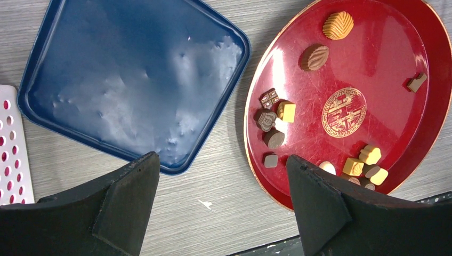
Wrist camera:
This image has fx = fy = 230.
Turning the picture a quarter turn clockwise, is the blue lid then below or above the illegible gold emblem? above
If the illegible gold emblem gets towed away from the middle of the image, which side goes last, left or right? left
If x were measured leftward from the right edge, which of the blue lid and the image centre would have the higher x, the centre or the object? the object
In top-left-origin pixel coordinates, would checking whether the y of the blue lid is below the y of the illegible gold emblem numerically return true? yes
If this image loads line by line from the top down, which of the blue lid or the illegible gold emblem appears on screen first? the blue lid
